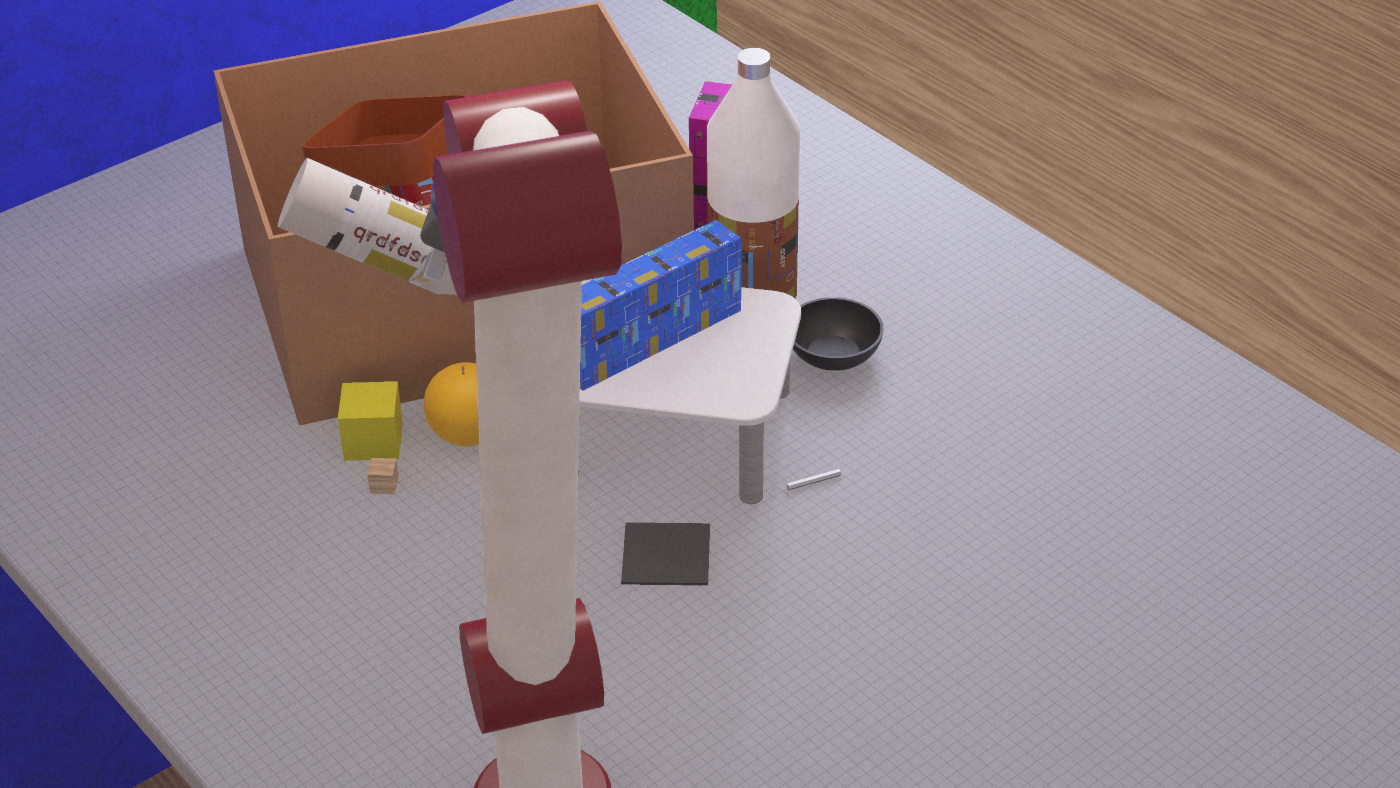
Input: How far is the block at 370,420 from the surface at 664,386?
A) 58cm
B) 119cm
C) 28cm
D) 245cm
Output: C)
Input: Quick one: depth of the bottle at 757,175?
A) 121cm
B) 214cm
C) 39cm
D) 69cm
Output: B)
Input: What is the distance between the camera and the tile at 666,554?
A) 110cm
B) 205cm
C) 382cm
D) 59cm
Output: B)
